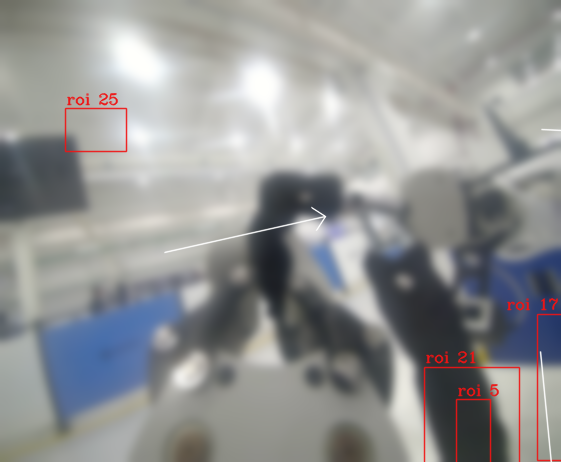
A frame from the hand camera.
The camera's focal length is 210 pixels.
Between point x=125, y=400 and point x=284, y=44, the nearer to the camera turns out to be point x=125, y=400.
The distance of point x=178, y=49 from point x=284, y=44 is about 2.0 meters.
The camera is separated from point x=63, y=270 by 4.3 meters.
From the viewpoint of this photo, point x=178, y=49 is 3.1 meters away.
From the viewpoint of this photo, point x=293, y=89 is 4.5 meters away.
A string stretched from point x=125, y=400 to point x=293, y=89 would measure 5.9 meters.
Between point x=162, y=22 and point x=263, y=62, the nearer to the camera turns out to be point x=162, y=22.
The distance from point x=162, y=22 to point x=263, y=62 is 1.8 meters.
